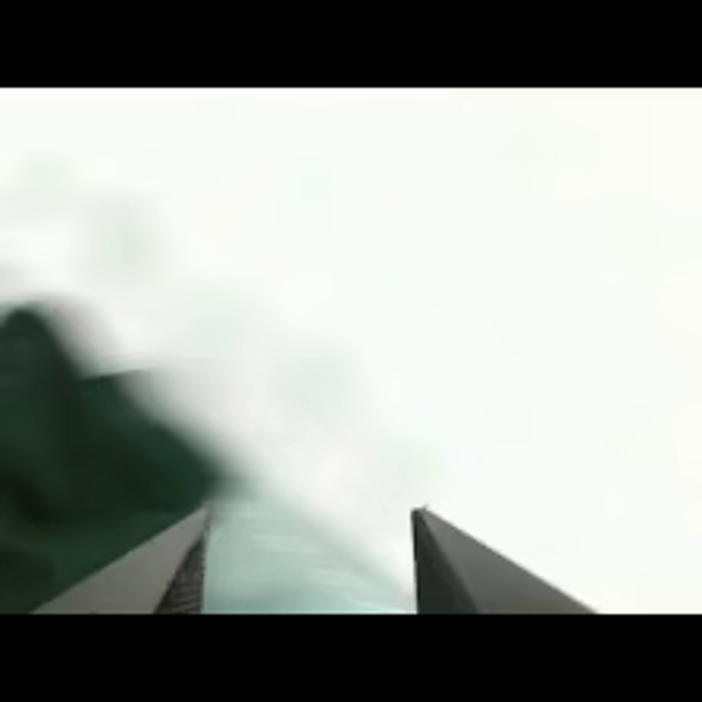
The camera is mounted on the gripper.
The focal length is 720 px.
Tell me the distance between the camera and point [653, 462].
Answer:
0.387 m
If I'm looking through this camera, how far away is point [383, 261]?
Answer:
0.408 m
What depth would a depth sensor at the camera report for point [521, 515]?
Answer:
0.398 m
how far away is point [293, 584] from the camera in this shot
Answer:
0.417 m
Distance of point [553, 358] from the lens?
Answer:
0.393 m
I want to know how far point [496, 183] is from the camera.
Answer:
0.396 m
